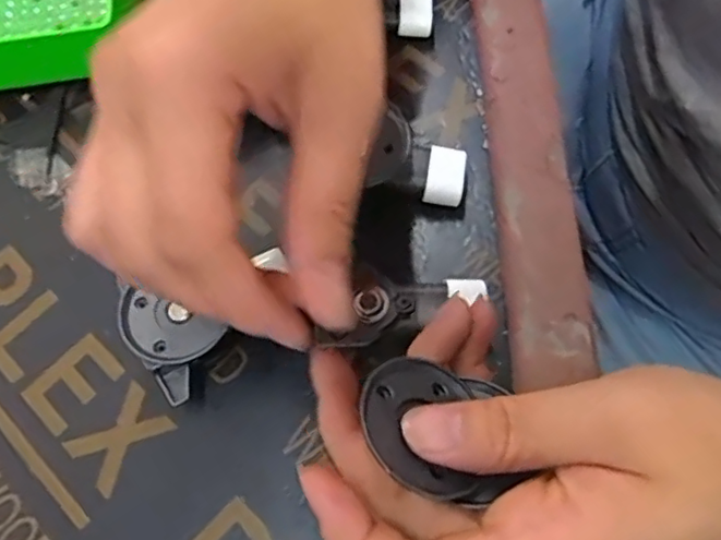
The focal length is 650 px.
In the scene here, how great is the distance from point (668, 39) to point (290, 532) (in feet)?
0.91

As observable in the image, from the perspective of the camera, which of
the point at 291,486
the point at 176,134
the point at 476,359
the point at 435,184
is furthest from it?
the point at 435,184

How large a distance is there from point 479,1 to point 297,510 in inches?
9.47

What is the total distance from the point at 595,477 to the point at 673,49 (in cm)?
22.8

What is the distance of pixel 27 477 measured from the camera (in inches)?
10.11

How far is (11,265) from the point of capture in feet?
0.97

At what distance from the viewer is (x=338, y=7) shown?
172 mm

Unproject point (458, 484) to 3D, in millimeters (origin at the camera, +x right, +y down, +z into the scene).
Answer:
(27, 59, 180)

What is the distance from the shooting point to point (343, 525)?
0.17 meters

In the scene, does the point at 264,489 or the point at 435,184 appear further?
the point at 435,184

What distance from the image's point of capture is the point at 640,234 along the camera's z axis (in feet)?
1.29

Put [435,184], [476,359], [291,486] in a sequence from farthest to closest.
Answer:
[435,184] → [291,486] → [476,359]

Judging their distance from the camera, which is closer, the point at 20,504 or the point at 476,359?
the point at 476,359

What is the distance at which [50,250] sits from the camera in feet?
0.97

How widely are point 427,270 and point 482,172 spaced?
5.3 cm

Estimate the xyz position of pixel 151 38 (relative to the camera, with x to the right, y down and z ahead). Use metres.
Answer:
(-0.047, -0.052, 0.148)

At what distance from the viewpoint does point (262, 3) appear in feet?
0.52

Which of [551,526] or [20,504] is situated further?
[20,504]

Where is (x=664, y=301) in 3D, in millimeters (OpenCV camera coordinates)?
(191, 20, 405)

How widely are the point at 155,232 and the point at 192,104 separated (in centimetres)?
3.3

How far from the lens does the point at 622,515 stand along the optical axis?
0.526 ft

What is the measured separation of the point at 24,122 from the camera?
322 millimetres

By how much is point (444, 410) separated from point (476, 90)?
6.90 inches
